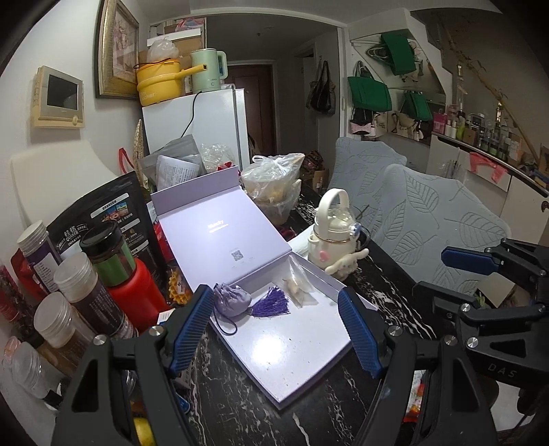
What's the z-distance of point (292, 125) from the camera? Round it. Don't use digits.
Three hundred eleven centimetres
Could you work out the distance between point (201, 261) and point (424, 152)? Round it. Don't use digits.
Two hundred twenty-seven centimetres
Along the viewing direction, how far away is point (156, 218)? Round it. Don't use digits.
Forty-nine centimetres
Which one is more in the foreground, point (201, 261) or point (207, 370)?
Point (207, 370)
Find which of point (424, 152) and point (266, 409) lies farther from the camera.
Point (424, 152)
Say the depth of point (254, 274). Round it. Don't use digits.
Forty centimetres
